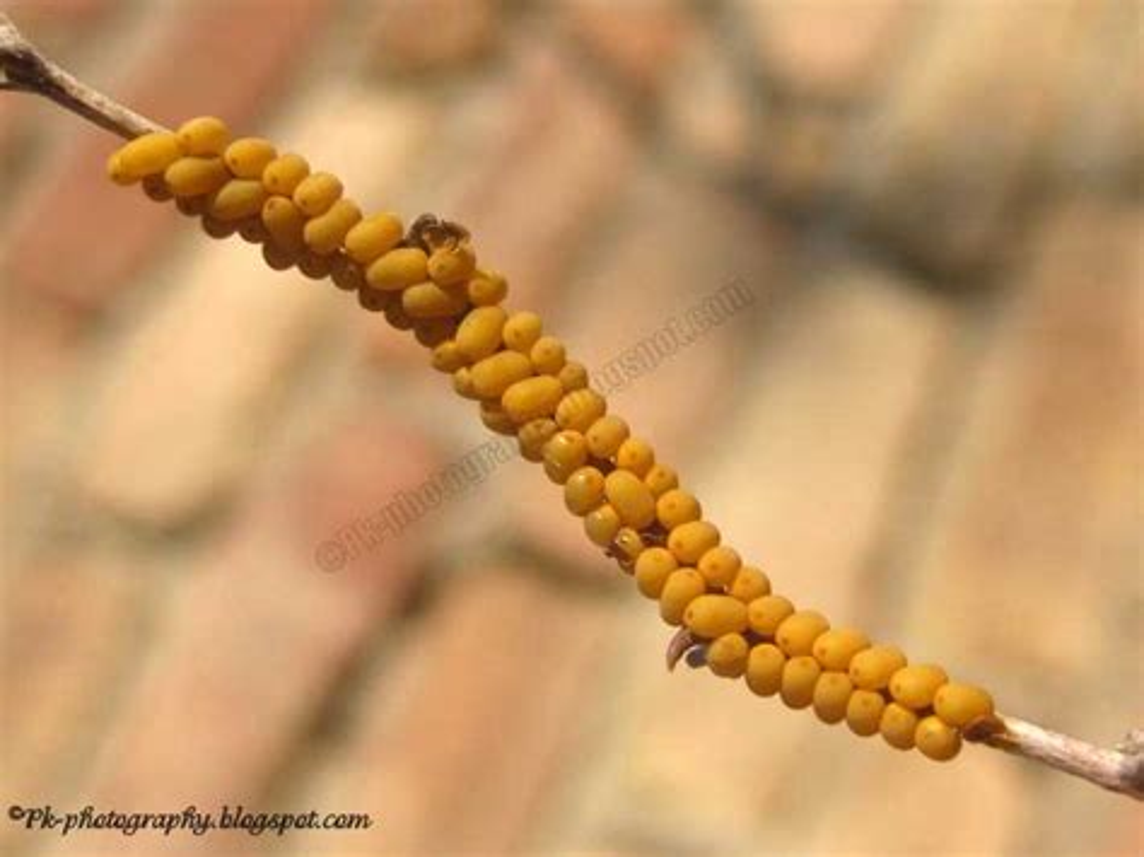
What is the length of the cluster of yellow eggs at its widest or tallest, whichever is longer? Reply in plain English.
close to 2.6 cm
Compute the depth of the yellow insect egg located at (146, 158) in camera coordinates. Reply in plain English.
Maybe 7.4 cm.
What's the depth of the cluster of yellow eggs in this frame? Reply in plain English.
Close to 7.5 cm.
